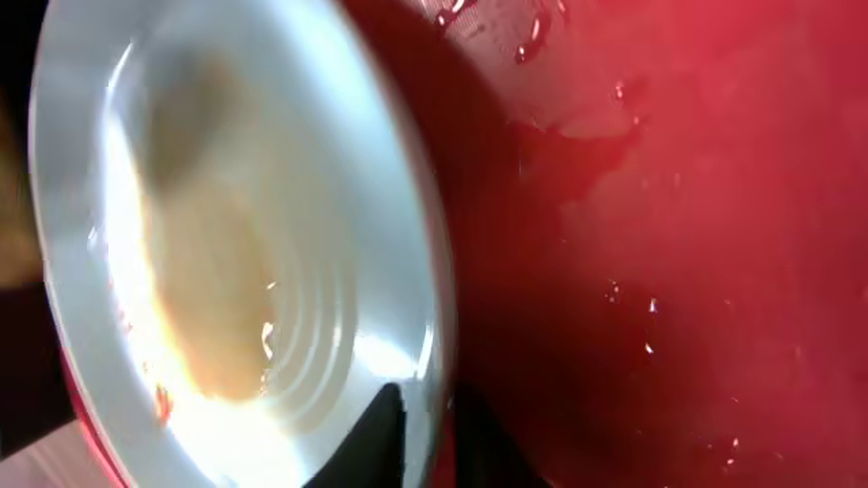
If the image were rotated by two quarter turns, would the smeared plate at x=232, y=271 sit on the left or right?
right
Which way, left or right, should the wet tray at x=678, y=271 be pushed, as seen from the camera, to bring it to the middle of the picture?
left
